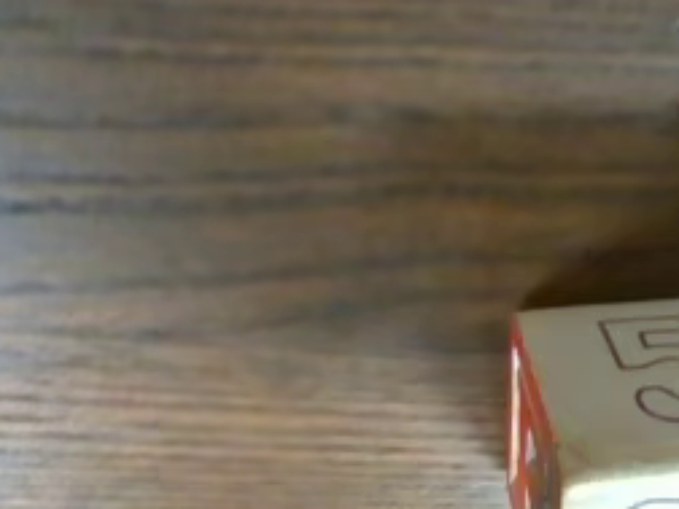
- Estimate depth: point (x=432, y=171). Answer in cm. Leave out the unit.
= 9.8
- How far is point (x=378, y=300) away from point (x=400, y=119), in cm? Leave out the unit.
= 2.3
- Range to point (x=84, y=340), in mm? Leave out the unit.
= 109
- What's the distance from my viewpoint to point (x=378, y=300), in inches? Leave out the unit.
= 4.2
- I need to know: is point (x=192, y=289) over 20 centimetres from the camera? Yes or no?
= No.
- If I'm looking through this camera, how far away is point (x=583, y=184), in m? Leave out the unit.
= 0.098
